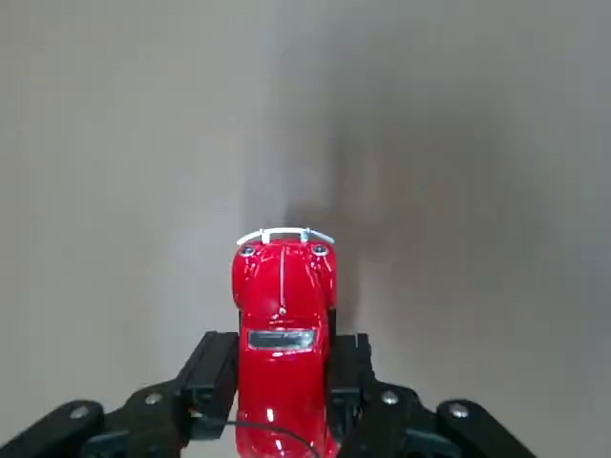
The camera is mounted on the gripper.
What's the range from the camera to the brown table at [115, 143]? Round it.
24 cm
how far away is the surface at [284, 335] from the camera in this shot
Round it.
13 cm
How distant is the surface at [271, 358] from the surface at [412, 301]? Round it.
14 cm
What depth does the camera see the red toy car at [283, 316] at? Round it.
13 cm
Less than 40 cm between the lens and the surface at [593, 366]? Write 1 for yes and 0 for no.
1
depth from camera for the surface at [414, 384]
Round it.
25 cm
